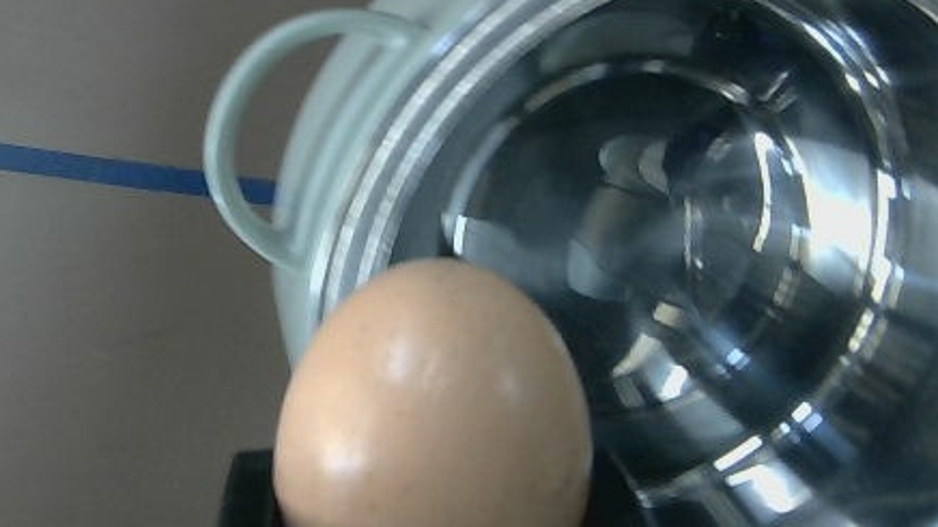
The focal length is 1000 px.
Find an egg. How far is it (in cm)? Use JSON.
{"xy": [435, 426], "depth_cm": 13.5}
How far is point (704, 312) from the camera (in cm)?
36.6
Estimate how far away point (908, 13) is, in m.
0.286
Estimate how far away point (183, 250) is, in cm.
38.2
